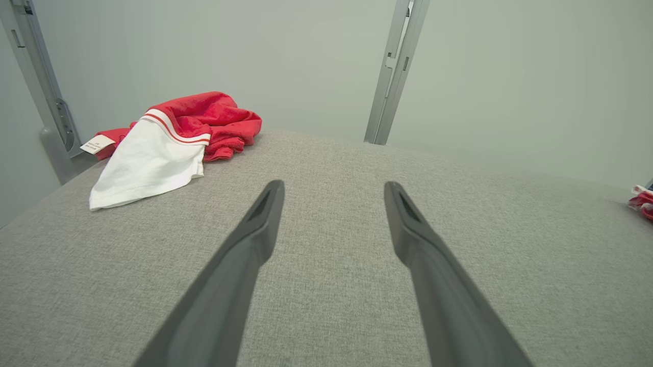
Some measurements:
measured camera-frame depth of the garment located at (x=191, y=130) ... 32.1 cm
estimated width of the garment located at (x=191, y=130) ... 9.9 cm
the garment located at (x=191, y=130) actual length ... 21.8 cm
